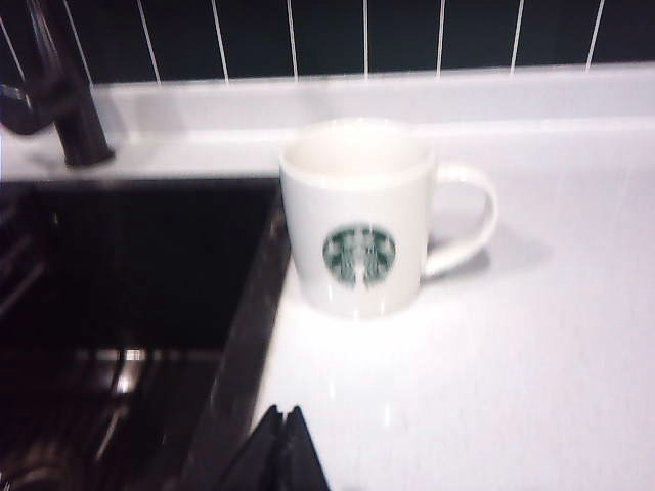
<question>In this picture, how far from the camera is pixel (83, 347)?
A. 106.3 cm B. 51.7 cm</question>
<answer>B. 51.7 cm</answer>
